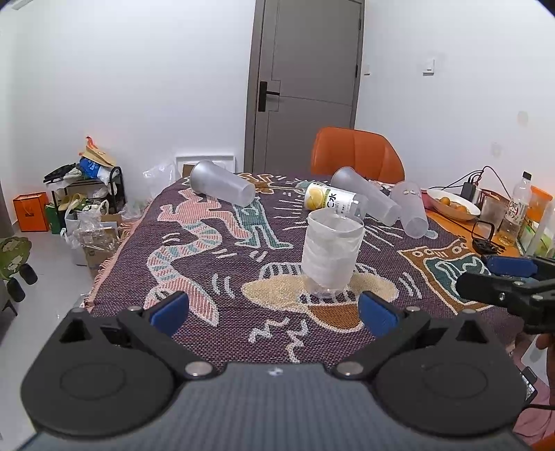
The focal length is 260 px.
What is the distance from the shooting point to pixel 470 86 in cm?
78.1

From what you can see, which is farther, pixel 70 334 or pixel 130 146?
pixel 130 146

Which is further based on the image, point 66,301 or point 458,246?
point 66,301

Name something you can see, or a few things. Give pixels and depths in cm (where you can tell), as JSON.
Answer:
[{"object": "clear cut-off bottle cup", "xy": [332, 252]}, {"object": "patterned tablecloth", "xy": [222, 264], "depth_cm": 37.0}, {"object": "lemon-label bottle", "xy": [333, 201]}, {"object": "orange box", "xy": [31, 212]}, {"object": "orange chair", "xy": [357, 153], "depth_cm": 109.8}]

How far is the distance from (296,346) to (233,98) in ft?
6.01

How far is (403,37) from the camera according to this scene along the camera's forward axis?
3.714 ft

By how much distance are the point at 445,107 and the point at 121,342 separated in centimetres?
144.4

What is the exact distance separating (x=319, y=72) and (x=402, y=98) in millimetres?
715

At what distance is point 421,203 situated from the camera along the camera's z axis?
1.700ft

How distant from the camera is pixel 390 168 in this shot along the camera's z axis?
1.07 metres

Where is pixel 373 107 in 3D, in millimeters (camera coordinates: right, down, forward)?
(713, -904, 1623)

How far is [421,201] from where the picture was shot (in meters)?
0.53

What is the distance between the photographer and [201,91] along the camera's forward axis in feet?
5.31

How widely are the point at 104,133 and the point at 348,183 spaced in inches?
74.84

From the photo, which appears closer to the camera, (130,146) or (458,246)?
(458,246)

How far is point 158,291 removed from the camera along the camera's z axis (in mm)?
300

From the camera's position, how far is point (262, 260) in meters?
0.40

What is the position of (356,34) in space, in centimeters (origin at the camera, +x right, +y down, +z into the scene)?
(65.7, -159.0, 156.1)
